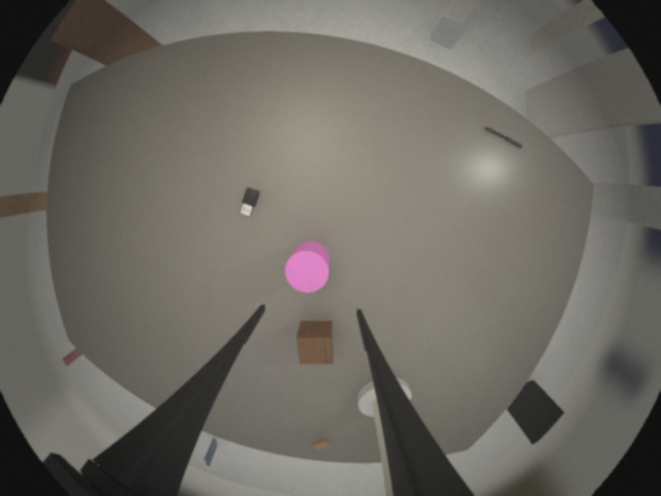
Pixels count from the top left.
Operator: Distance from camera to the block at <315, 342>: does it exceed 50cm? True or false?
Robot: False.
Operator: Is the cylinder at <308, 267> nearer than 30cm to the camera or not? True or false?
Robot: True.
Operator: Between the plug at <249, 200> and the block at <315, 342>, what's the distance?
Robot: Approximately 18.2cm.
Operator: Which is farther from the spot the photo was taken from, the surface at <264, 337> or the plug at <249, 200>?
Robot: The surface at <264, 337>.
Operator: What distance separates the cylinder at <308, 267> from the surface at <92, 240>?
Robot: Approximately 45.3cm.
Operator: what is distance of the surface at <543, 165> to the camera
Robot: Approximately 23.8cm.
